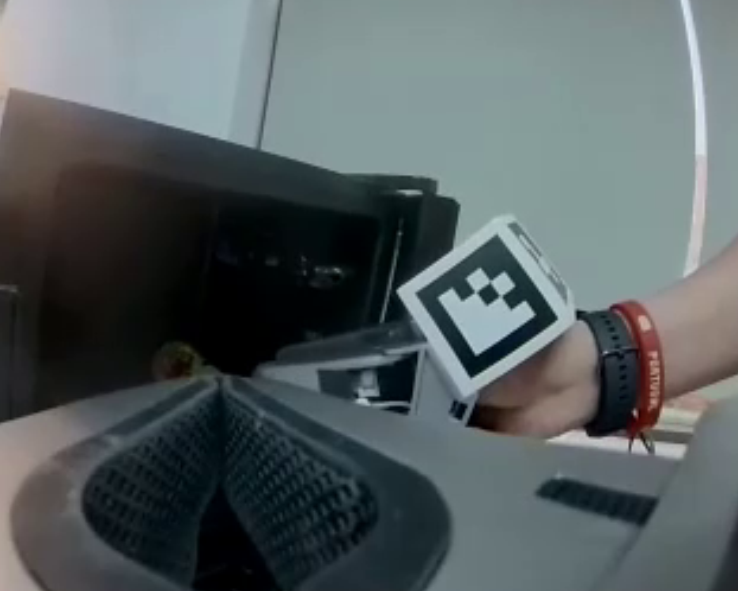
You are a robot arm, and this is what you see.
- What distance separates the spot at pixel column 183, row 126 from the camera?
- 1261 millimeters.
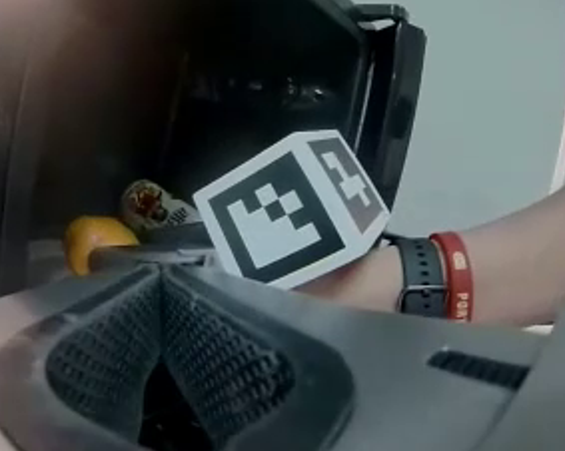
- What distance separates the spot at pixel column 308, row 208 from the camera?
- 151 millimeters.
